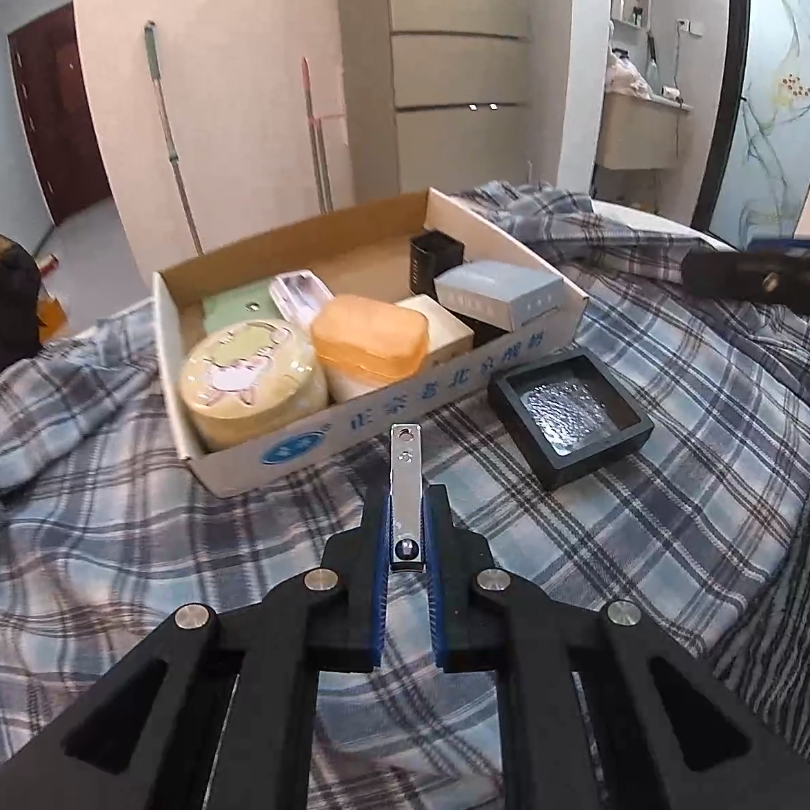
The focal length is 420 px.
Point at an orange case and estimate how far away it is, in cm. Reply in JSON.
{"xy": [370, 336], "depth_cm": 21.1}
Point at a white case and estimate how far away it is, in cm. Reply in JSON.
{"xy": [302, 294], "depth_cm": 27.6}
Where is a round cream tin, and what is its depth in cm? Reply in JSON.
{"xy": [250, 385], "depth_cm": 18.0}
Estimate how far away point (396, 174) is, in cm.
123.2
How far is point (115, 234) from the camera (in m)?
2.334
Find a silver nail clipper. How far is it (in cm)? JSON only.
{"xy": [405, 487], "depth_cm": 12.3}
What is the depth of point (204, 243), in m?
1.459
